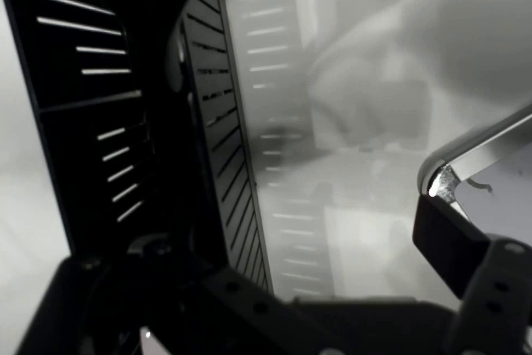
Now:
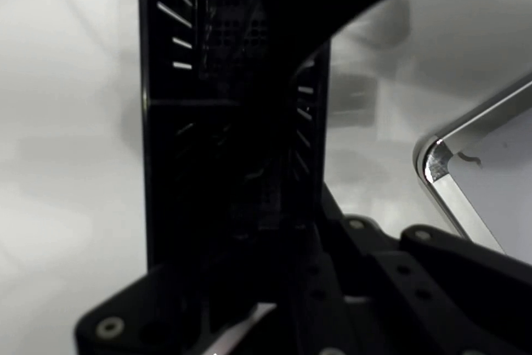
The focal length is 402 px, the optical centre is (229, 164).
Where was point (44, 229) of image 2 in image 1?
[32, 238]
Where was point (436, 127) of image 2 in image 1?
[443, 149]
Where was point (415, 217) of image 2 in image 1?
hidden
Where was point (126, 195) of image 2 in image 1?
hidden
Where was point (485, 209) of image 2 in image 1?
hidden
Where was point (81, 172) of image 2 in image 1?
hidden
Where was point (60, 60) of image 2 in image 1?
hidden
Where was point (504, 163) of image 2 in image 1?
[518, 191]
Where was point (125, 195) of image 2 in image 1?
hidden
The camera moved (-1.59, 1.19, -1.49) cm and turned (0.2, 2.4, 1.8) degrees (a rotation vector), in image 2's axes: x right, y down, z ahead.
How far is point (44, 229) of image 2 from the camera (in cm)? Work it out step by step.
Same point in image 1: (32, 238)
Lens distortion: small
With the camera's turn undone = (32, 238) rotated by (-0.2, -2.4, -1.8) degrees = (13, 248)
Shift in x = 13 − 44 = -31 px
Pixels from centre = 13 − 229 = -216 px
Depth = (focal length × move right − pixels from centre × move ahead) ÷ shift = (402 × (-1.59) − (-216) × (-1.49)) ÷ (-31) = (-639.18 − 321.84) ÷ (-31) = -961.02 ÷ (-31) = 31.0 cm
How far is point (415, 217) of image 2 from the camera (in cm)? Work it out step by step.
Same point in image 1: hidden, so can't triangulate
Depth ≈ 26.2 cm
